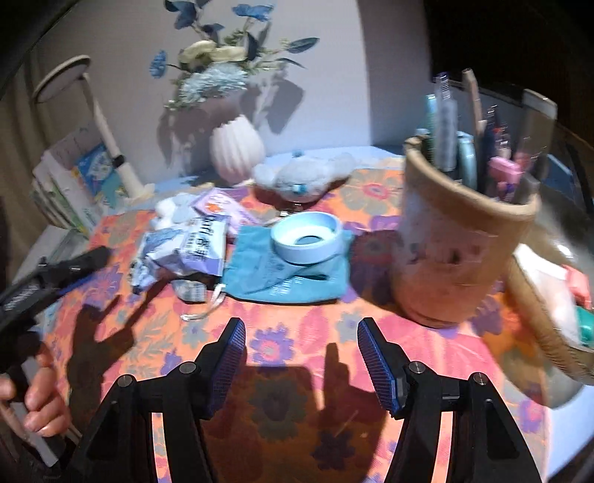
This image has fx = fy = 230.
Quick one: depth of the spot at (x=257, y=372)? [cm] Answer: Looks like 16.5 cm.
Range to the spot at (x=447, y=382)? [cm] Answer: Approximately 6.5 cm.
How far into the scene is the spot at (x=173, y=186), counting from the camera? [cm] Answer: 48.4 cm or so.
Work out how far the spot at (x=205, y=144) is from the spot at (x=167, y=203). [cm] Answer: ~28.7 cm
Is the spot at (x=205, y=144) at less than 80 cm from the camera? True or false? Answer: True.
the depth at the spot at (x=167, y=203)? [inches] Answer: It's about 10.1 in away.
